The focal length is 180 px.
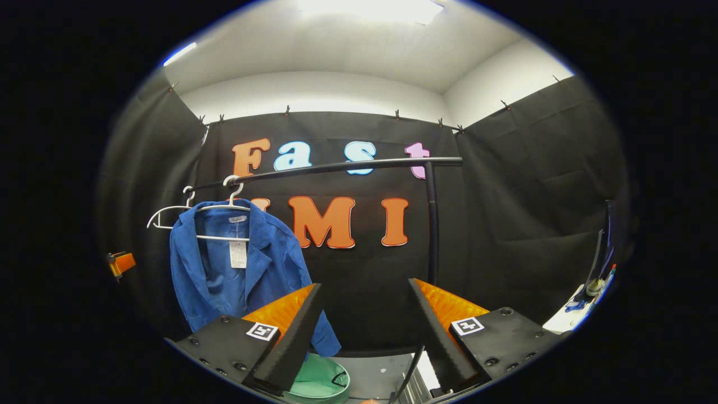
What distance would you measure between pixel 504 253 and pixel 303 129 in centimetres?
164.7

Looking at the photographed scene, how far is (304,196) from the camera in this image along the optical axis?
1003 millimetres

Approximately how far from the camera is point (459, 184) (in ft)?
3.85

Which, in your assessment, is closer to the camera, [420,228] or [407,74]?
[420,228]

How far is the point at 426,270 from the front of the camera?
104.5 cm

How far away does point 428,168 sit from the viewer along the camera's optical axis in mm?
322

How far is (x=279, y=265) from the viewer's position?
0.49 meters

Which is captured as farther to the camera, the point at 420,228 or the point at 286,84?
the point at 286,84

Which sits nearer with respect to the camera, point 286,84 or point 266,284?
point 266,284

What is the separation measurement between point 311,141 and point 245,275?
981 mm

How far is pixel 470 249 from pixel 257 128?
6.148 ft

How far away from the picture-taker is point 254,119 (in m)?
1.06

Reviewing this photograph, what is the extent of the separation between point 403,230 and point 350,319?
2.510 ft

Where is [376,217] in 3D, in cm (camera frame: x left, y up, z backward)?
(-9.4, -7.8, -104.3)

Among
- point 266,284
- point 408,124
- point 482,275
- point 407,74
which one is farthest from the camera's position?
point 407,74

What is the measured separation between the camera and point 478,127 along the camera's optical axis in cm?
112.7

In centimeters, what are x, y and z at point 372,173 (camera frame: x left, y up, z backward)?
(-7.1, 22.6, -108.3)

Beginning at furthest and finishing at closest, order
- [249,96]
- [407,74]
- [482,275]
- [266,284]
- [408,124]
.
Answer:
[407,74]
[249,96]
[408,124]
[482,275]
[266,284]

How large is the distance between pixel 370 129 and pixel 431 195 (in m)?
1.06

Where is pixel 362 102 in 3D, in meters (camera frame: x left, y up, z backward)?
(-0.028, 1.560, -2.030)

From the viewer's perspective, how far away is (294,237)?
535 millimetres

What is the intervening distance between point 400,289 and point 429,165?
3.238 feet

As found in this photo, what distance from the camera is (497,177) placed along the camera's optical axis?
0.97m
